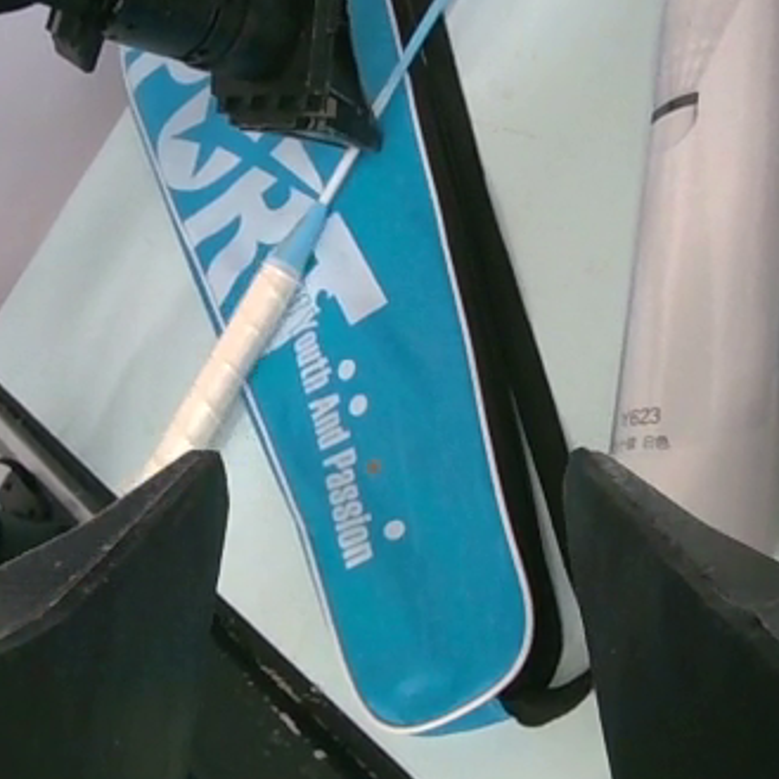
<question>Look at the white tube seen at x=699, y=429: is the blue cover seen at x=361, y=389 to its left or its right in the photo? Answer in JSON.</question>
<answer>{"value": "left"}</answer>
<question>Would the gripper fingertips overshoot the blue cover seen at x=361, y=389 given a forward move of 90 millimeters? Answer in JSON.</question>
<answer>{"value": false}</answer>
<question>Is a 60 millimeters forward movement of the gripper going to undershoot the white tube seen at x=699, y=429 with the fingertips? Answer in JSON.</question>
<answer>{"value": true}</answer>
